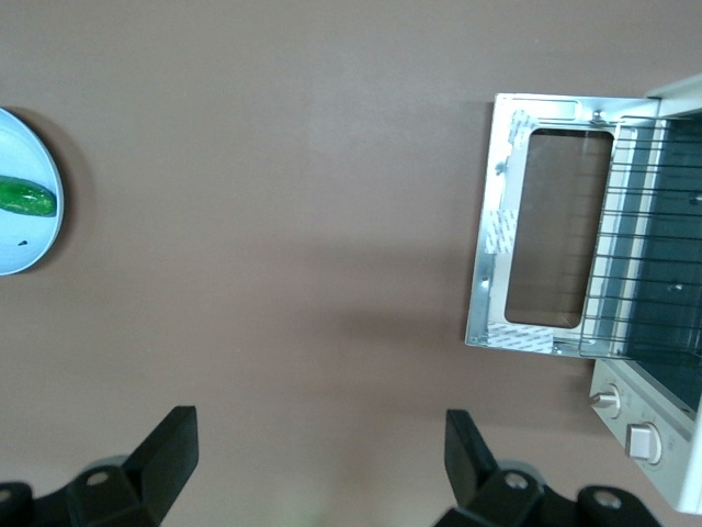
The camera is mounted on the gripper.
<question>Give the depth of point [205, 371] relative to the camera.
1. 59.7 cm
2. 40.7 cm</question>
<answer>1. 59.7 cm</answer>
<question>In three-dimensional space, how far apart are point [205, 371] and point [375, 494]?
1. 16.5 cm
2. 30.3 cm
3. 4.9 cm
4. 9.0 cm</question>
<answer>2. 30.3 cm</answer>
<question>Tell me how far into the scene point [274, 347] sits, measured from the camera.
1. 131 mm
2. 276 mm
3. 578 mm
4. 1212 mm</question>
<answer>3. 578 mm</answer>
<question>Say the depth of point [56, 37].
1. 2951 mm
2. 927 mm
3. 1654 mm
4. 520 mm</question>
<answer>4. 520 mm</answer>
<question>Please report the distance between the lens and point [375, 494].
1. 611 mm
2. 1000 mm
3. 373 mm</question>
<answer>1. 611 mm</answer>
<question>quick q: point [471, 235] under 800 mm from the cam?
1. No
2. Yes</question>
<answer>2. Yes</answer>
